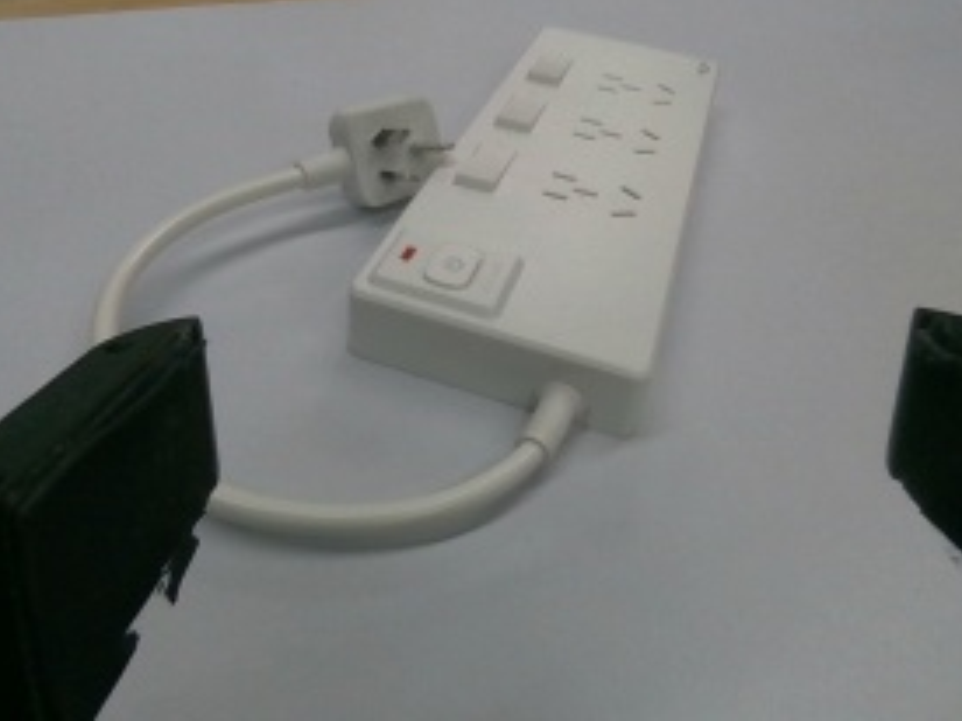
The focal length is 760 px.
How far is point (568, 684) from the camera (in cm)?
16.0
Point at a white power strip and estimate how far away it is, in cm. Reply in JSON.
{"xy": [515, 278], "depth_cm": 22.2}
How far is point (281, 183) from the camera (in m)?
0.254
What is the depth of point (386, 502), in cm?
18.1
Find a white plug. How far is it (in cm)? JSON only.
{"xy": [386, 134], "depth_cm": 26.8}
